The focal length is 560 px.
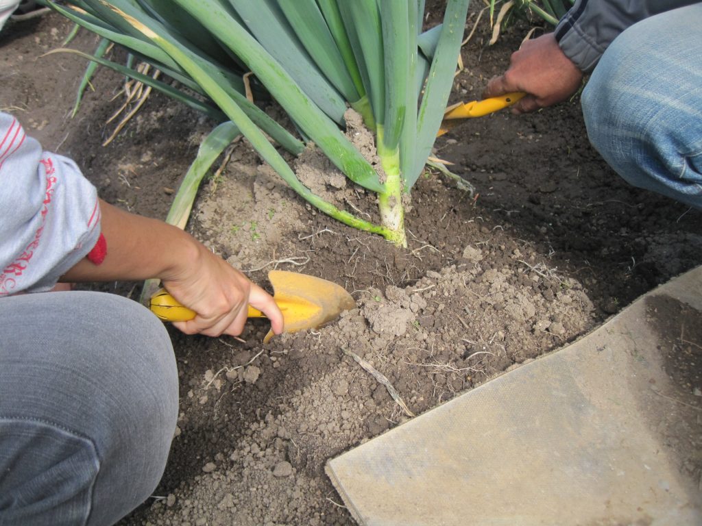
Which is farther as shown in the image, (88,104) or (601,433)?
(88,104)

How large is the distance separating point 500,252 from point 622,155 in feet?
1.10

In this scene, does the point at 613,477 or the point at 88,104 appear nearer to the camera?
the point at 613,477

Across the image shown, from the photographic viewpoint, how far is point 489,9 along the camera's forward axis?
1.86 m

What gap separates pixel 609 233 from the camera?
133 cm

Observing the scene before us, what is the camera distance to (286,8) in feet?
3.42

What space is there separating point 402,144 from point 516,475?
0.69m

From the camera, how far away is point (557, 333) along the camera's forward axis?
1.12 meters

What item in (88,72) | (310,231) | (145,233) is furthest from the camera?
(88,72)

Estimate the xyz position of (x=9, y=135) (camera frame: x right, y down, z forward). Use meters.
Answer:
(-0.43, -0.16, 0.70)

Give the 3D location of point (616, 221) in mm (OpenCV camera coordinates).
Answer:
(648, -101, 1355)

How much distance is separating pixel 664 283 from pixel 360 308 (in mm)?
632

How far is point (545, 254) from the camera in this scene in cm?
127

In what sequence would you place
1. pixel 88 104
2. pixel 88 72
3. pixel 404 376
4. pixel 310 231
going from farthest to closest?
pixel 88 104, pixel 88 72, pixel 310 231, pixel 404 376

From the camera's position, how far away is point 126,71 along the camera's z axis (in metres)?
1.26

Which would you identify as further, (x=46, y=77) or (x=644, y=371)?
(x=46, y=77)

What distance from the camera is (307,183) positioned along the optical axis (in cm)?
127

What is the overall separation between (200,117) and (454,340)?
43.6 inches

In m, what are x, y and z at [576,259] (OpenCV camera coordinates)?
(0.51, -0.01, 1.27)

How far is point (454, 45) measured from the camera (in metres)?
1.13

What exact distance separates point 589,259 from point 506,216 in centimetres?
23

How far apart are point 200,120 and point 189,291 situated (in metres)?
0.88

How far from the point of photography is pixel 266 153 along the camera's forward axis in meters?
1.11
